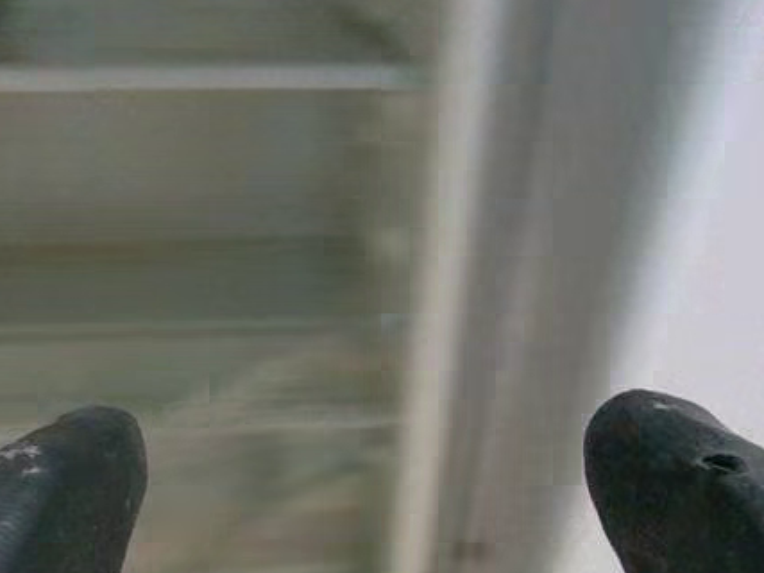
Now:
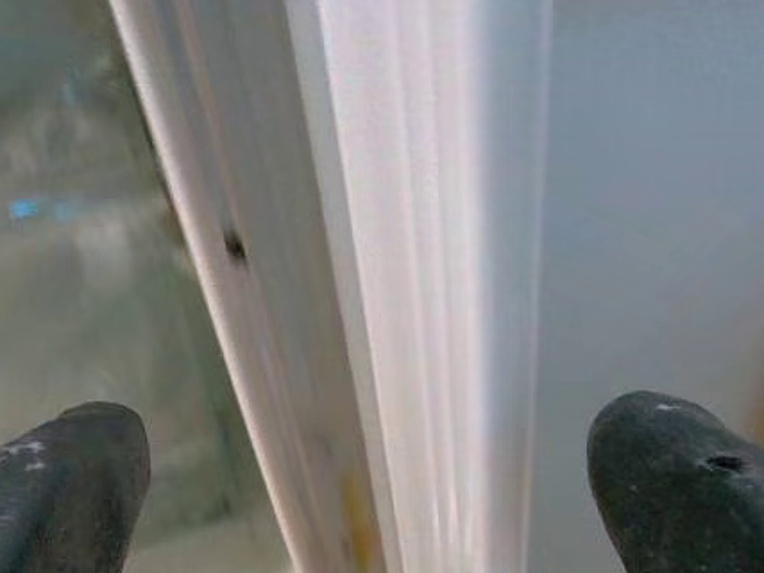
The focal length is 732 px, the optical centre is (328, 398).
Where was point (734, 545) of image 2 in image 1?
on the gripper
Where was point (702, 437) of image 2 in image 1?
on the gripper
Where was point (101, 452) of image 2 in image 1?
on the gripper
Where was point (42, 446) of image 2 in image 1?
on the gripper
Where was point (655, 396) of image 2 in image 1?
on the gripper
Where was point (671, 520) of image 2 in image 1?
on the gripper
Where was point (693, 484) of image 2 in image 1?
on the gripper
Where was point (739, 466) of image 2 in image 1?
on the gripper
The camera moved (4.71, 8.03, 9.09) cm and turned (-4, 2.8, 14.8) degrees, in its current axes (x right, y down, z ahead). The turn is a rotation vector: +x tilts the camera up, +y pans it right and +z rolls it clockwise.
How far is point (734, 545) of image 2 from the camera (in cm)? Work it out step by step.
Match in image 1: it moves with the camera, so can't triangulate
Depth by eye ≈ 6.9 cm
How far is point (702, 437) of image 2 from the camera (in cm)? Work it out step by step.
Match in image 1: it moves with the camera, so can't triangulate
Depth by eye ≈ 8.0 cm
